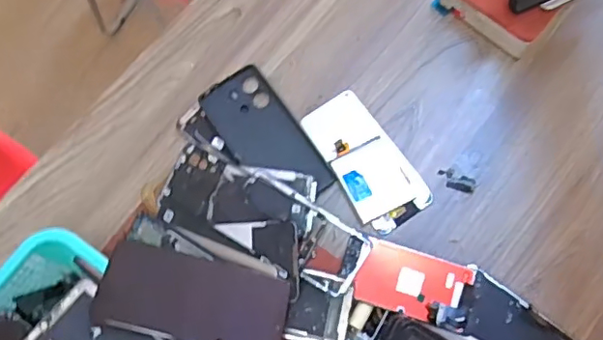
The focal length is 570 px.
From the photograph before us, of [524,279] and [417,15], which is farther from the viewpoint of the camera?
[417,15]

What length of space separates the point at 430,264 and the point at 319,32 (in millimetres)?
296

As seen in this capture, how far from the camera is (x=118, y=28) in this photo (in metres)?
1.471

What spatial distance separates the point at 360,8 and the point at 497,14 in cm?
15.5

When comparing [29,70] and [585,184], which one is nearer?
[585,184]

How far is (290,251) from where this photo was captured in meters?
0.502

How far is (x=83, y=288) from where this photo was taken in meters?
0.468

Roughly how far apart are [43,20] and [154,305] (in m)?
1.248

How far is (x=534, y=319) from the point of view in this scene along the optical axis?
55.4cm

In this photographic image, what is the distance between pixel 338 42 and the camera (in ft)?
2.157

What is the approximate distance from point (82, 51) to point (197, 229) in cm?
111.6

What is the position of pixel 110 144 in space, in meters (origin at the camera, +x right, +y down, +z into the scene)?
(-0.209, -0.028, 0.622)

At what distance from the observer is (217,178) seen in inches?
21.54

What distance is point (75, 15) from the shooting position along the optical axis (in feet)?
4.817

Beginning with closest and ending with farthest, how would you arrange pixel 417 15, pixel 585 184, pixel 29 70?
pixel 585 184, pixel 417 15, pixel 29 70

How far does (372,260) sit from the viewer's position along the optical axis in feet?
1.778

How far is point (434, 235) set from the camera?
0.586 metres

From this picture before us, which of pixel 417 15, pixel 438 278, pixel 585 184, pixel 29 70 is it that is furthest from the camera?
pixel 29 70

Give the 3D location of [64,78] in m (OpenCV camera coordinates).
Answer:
(-0.619, -0.238, 1.481)

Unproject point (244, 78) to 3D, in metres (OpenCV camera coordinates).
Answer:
(-0.064, -0.102, 0.632)

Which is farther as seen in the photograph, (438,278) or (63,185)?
(63,185)

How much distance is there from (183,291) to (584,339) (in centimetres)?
38.5

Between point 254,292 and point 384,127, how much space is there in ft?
0.779
